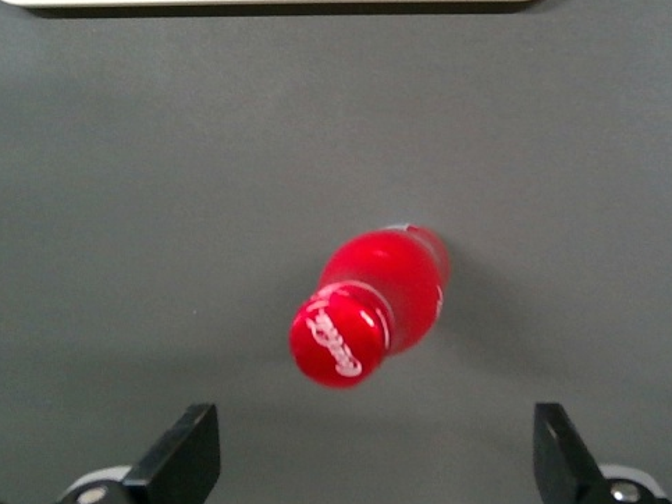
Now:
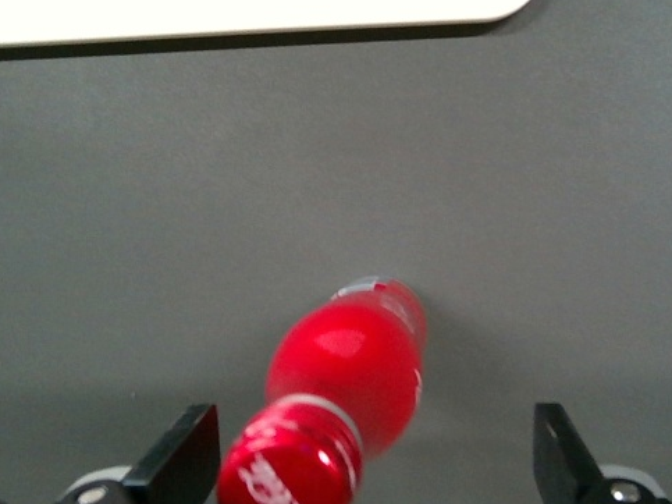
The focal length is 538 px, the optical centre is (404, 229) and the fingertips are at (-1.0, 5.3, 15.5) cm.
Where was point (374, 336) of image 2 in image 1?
[408, 254]
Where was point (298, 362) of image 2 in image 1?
[348, 265]
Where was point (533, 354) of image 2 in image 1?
[545, 301]
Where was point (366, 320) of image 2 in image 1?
[402, 242]
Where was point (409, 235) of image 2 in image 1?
[440, 189]
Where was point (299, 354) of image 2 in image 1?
[351, 256]
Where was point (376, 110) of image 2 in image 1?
[417, 76]
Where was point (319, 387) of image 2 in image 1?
[366, 279]
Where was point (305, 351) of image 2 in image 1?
[353, 258]
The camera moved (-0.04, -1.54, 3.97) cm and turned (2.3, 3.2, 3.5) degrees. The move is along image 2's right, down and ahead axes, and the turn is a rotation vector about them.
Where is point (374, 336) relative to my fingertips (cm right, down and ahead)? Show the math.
Match in image 1: (408, 254)
Lens distortion: small
With the camera's turn undone = (408, 254) rotated by (-2.3, -3.2, -3.5) degrees = (380, 276)
Parallax in y = 276 - 336 = -60 px
Pixels from centre = 276 - 229 = 47 px
Depth = (focal length × move down - pixels from centre × move ahead) / parallax = (538 × (-1.54) - 47 × 3.97) / (-60) = (-828.52 - 186.59) / (-60) = -1015.11 / (-60) = 16.9 cm
Right of the camera = (x - centre x) × depth / focal length = (374 - 404) × 16.9 / 538 = -0.9 cm
Down from the camera = (y - centre y) × depth / focal length = (336 - 229) × 16.9 / 538 = 3.4 cm
From the fingertips = (right, down, depth) - fingertips = (-0.9, 3.4, 16.9) - (-1.0, 5.3, 15.5) = (0.1, -1.9, 1.4) cm
Is that point where the fingertips would close? no
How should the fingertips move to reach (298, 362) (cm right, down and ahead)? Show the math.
Match in image 1: (348, 265)
Lens distortion: small
With the camera's turn undone = (348, 265) rotated by (-2.3, -3.2, -3.5) degrees = (320, 291)
Parallax in y = 291 - 362 = -71 px
Pixels from centre = 291 - 229 = 62 px
Depth = (focal length × move down - pixels from centre × move ahead) / parallax = (538 × (-1.54) - 62 × 3.97) / (-71) = (-828.52 - 246.14) / (-71) = -1074.66 / (-71) = 15.1 cm
Right of the camera = (x - centre x) × depth / focal length = (298 - 404) × 15.1 / 538 = -3.0 cm
Down from the camera = (y - centre y) × depth / focal length = (362 - 229) × 15.1 / 538 = 3.7 cm
From the fingertips = (right, down, depth) - fingertips = (-3.0, 3.7, 15.1) - (-1.0, 5.3, 15.5) = (-2.0, -1.6, -0.4) cm
Is that point where the fingertips would close? maybe
